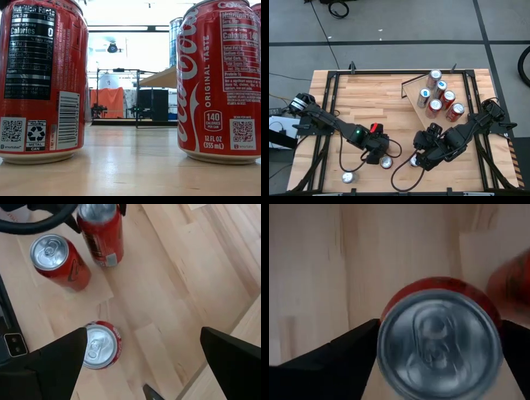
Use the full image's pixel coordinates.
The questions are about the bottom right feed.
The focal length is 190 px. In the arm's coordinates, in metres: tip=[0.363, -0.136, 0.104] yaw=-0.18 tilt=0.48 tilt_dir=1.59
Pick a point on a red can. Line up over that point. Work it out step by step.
Red can: pixel (439, 343)
Going straight down, the gripper lands at: (441, 329)
Offset right in the picture ~ -0.001 m
Offset up in the picture ~ -0.005 m
Picture right, in the arm's axes = (cos(yaw), sin(yaw)) = (cos(-0.18), sin(-0.18)) = (0.984, -0.179)
Picture up, in the arm's axes = (-sin(yaw), cos(yaw)) = (0.179, 0.984)
Move = offset right * picture right + offset up * picture up = -0.001 * (0.984, -0.179) + (-0.005) * (0.179, 0.984) = (-0.002, -0.005) m
Target = tip + move = (0.363, -0.136) + (-0.002, -0.005) = (0.361, -0.141) m
Length of the move = sqrt((-0.002)**2 + (-0.005)**2) = 0.005 m
Lined up before moving (within 0.02 m)? 0.005 < 0.02, so yes
